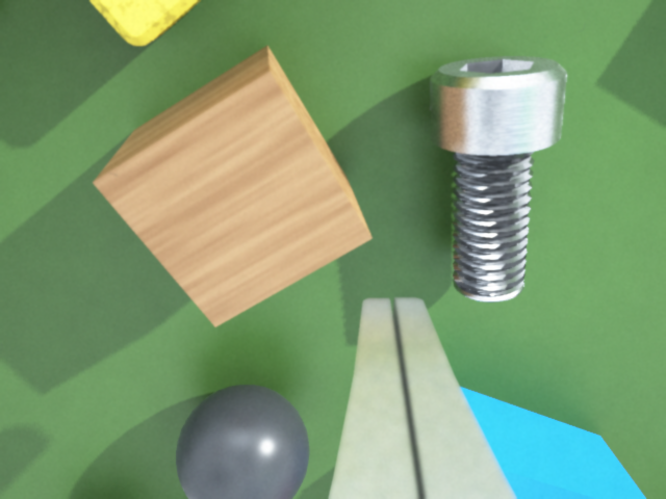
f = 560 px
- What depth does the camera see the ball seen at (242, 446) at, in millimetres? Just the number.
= 152
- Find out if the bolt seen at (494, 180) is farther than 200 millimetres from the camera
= No
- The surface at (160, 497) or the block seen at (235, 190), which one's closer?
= block seen at (235, 190)
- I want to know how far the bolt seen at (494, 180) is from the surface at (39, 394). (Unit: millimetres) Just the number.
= 151
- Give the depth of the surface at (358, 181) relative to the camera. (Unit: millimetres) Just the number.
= 157
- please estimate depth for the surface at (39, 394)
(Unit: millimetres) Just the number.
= 176
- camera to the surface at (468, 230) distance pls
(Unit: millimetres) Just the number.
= 146
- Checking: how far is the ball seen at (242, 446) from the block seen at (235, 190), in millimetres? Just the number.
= 77
